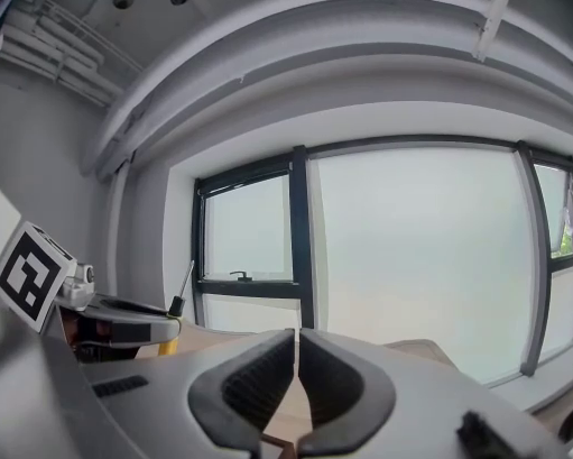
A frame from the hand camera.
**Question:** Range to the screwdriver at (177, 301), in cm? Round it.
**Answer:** Depth: 17 cm.

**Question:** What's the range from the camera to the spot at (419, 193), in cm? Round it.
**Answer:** About 83 cm from the camera.

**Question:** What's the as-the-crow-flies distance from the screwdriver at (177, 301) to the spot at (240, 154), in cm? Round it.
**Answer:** They're about 114 cm apart.

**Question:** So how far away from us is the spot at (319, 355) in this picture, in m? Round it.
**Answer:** It's about 0.08 m away.

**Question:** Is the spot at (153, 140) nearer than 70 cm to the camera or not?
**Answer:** no

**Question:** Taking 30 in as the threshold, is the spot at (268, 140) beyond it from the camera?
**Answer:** yes

